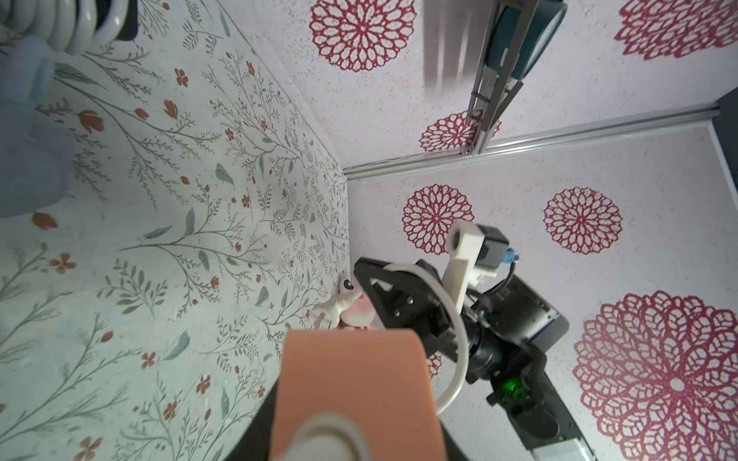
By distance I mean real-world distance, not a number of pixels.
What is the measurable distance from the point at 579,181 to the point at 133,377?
39.15 inches

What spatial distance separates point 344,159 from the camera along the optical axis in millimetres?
813

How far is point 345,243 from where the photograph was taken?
2.263 feet

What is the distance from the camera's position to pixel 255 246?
0.342 metres

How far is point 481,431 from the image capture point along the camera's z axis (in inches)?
26.60

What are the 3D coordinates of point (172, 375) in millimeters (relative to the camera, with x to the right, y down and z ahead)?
(-152, 118, 221)

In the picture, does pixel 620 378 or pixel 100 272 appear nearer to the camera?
pixel 100 272

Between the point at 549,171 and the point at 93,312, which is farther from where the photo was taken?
the point at 549,171

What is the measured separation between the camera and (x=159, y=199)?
224mm

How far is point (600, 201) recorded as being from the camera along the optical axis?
702 mm

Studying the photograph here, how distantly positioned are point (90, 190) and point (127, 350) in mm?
111

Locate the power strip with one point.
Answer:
[351, 379]

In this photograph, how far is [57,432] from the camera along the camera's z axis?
0.497 ft

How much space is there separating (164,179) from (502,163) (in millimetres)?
864

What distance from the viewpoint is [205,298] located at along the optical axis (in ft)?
0.854

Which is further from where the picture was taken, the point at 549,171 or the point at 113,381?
the point at 549,171

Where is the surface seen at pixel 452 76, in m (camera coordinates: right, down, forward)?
(0.211, -0.297, 0.536)

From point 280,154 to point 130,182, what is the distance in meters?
0.245
